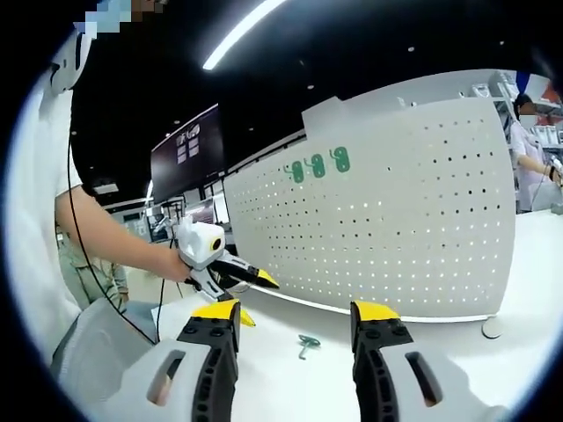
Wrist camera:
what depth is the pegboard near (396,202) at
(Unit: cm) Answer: Roughly 25.9 cm.
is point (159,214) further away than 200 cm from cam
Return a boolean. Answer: True
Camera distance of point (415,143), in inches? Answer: Roughly 8.6 in.
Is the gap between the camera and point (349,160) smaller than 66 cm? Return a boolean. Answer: True
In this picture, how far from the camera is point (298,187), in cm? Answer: Roughly 38.1 cm.
